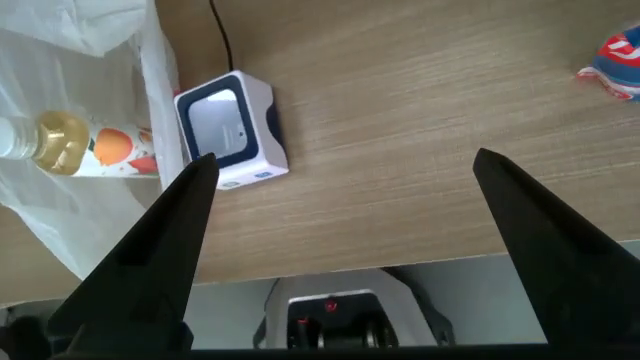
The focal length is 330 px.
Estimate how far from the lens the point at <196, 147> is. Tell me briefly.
Depth: 14 inches.
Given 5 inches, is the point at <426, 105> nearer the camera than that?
Nope
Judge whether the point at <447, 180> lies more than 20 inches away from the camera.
Nope
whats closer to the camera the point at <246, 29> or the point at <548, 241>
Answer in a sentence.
The point at <548, 241> is closer.
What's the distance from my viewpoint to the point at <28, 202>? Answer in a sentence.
That's 13 inches.
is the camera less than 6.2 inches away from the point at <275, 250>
Nope
